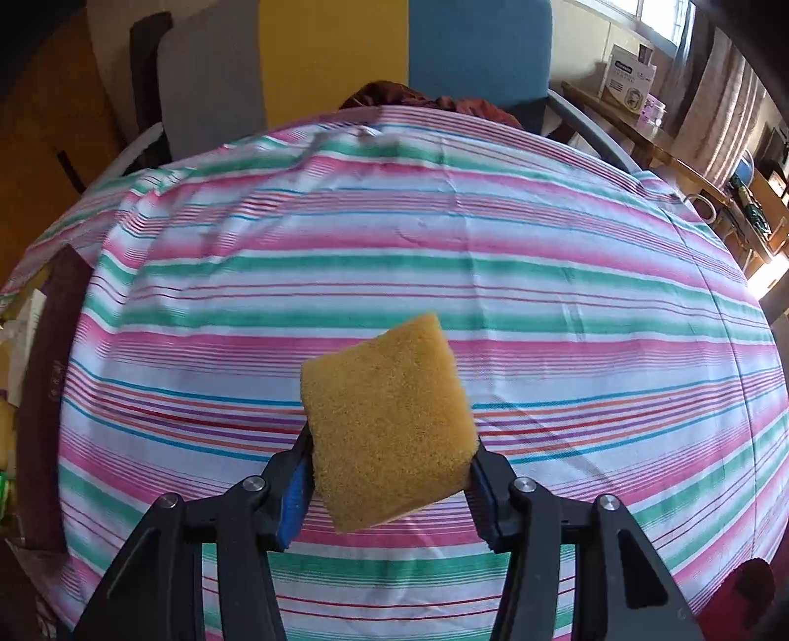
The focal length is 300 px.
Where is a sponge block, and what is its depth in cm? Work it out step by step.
Pixel: (390, 419)
Edges: (313, 454), (464, 394)
Span in pixels = √((464 - 313)² + (454 - 394)²) = 162 px
True span ≈ 5.2 cm
Distance = focal length · true span / span in pixels = 300 · 5.2 / 162 = 9.6 cm
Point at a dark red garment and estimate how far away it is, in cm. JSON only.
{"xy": [382, 92], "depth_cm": 39.0}
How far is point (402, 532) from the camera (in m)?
0.122
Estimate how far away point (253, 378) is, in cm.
15.7
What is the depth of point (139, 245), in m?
0.218
